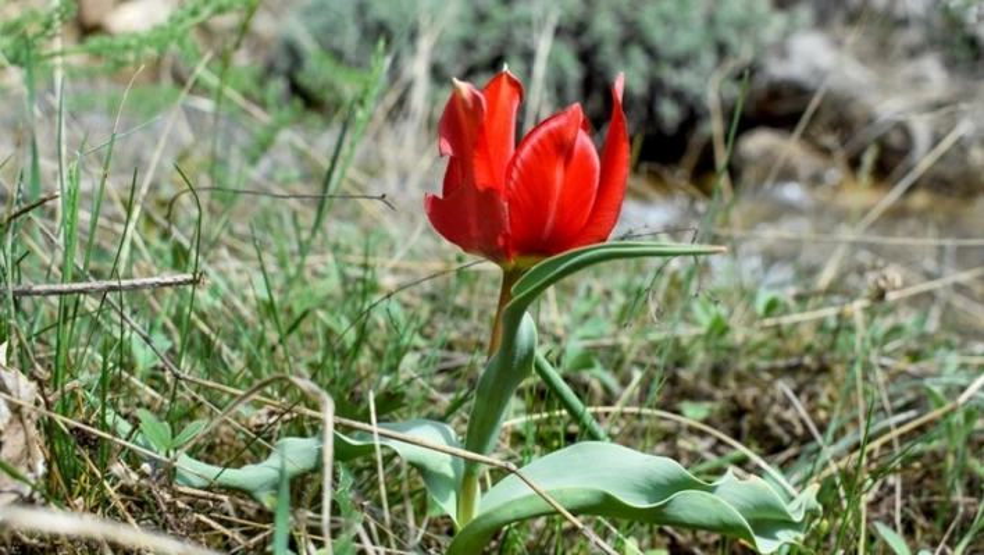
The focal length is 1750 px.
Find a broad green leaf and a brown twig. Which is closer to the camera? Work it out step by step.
Broad green leaf: at (592, 258), depth: about 52.7 cm
Brown twig: at (107, 285), depth: about 58.3 cm
Depths: 52.7 < 58.3
Closer: broad green leaf
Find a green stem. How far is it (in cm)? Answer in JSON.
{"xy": [496, 398], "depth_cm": 58.7}
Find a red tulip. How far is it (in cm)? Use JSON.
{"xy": [526, 177], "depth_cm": 57.0}
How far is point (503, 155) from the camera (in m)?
0.58
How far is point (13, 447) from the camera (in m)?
0.55
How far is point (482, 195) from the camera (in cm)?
57.0
